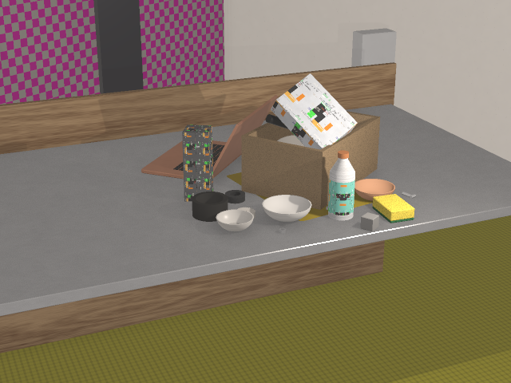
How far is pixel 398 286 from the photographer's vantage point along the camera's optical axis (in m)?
3.457

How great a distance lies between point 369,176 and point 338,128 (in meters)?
0.281

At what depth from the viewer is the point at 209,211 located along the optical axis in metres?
2.242

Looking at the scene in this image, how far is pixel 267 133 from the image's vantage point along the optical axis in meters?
2.488

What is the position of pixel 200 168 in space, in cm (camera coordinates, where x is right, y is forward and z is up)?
(-15.2, 233.9, 6.3)

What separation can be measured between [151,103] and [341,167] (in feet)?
3.038

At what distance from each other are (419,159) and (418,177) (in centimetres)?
16.7

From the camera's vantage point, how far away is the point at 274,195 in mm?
2398

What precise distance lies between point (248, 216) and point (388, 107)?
122.0cm

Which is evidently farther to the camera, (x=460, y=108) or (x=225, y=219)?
(x=460, y=108)

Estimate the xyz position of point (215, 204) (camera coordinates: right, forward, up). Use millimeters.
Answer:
(-107, 2239, -35)

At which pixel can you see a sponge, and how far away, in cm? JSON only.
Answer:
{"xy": [393, 208], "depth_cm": 225.2}

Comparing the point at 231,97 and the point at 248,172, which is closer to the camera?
the point at 248,172

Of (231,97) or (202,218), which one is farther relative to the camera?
(231,97)

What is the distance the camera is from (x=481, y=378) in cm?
285.9

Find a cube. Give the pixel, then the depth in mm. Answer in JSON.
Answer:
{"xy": [370, 222], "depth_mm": 2191}

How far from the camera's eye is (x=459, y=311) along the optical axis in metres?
3.273

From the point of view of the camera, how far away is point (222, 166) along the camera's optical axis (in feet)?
8.436

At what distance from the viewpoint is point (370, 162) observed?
2.573 m
